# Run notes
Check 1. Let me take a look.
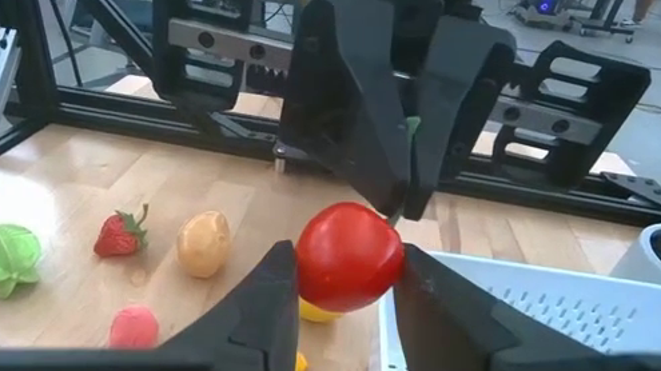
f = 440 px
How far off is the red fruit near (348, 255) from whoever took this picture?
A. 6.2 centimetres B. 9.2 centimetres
B.
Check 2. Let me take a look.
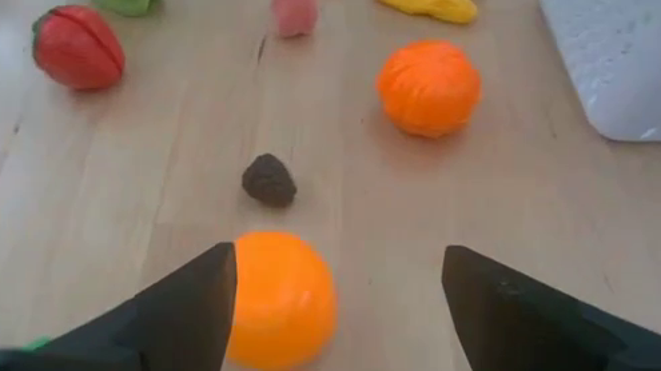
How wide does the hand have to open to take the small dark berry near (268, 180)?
2.7 centimetres.
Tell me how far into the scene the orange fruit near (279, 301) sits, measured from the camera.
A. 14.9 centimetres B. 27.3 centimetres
A.
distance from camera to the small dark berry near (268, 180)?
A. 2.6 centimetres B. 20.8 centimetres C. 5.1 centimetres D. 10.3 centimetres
B.
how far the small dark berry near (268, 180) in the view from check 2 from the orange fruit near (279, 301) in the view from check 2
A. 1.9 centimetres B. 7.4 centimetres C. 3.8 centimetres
B.
